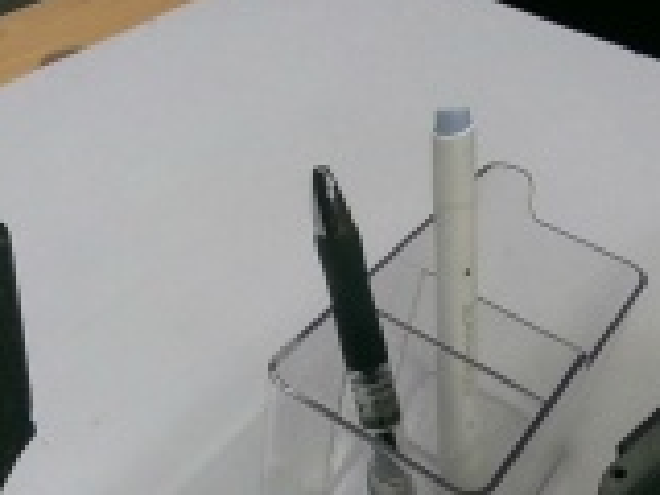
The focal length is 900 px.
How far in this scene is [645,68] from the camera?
59.3 centimetres

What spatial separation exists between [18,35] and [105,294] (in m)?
0.283

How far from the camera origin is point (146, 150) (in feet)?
1.539

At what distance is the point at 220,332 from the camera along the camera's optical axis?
37.1 cm

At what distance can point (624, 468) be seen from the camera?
0.668 feet

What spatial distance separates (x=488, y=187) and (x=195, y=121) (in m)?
0.236

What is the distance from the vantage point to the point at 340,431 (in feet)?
0.680

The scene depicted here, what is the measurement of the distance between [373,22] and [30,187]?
0.276 meters

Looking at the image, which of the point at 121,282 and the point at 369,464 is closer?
the point at 369,464

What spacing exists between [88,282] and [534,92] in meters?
0.304

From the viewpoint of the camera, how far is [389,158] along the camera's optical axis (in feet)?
1.589

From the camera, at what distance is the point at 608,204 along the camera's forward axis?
0.471m

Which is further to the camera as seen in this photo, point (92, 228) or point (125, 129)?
point (125, 129)

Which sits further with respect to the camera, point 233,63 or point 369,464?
point 233,63

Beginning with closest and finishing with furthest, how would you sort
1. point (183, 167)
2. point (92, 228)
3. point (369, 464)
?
point (369, 464)
point (92, 228)
point (183, 167)

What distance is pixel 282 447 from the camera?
226 mm

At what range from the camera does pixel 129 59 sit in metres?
0.541

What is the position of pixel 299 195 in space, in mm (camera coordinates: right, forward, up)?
(-16, 450, 25)

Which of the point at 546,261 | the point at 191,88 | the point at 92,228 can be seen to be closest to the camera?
the point at 546,261

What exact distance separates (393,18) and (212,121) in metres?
0.183

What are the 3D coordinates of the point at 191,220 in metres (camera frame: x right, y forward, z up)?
(-0.066, 0.426, 0.012)

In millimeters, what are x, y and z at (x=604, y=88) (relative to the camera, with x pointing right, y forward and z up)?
(170, 568, 98)

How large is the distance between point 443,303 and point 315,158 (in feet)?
0.710
